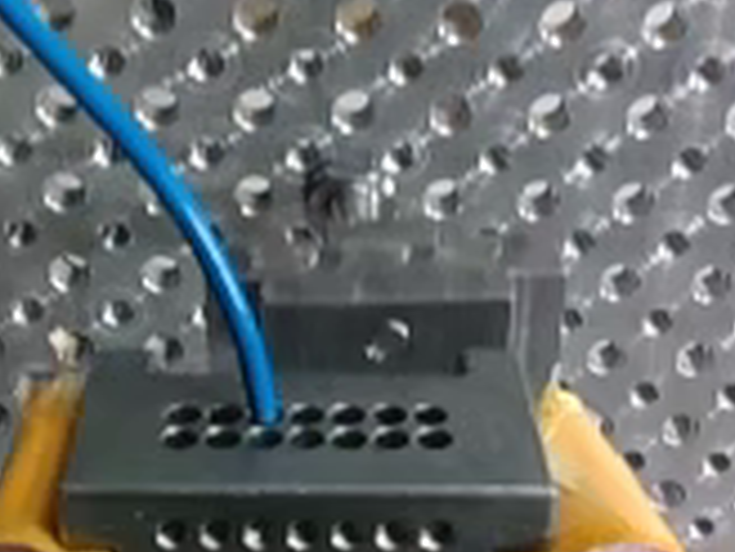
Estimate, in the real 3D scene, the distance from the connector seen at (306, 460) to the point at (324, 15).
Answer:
0.154 m
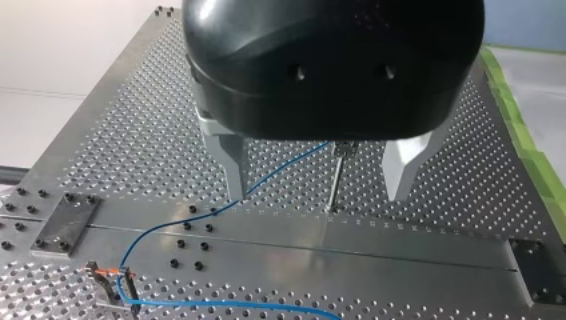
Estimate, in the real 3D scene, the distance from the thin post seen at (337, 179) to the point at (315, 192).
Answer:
0.070 m
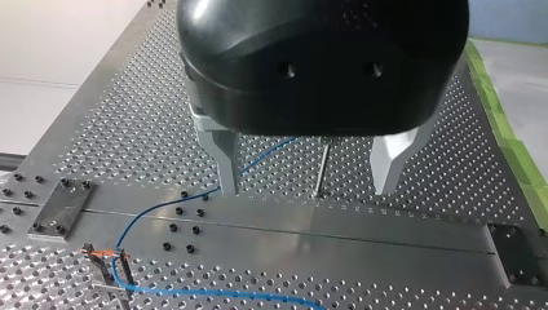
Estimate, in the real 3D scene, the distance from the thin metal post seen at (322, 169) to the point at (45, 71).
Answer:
1.737 m
